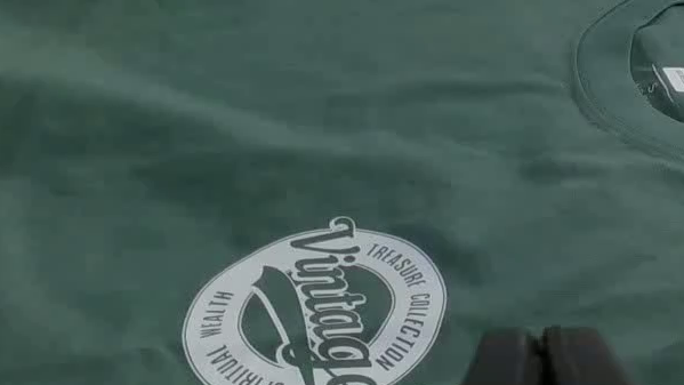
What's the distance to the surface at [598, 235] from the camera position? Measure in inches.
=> 14.2 inches
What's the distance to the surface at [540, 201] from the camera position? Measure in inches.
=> 14.9 inches
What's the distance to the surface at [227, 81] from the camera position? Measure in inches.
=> 18.4 inches
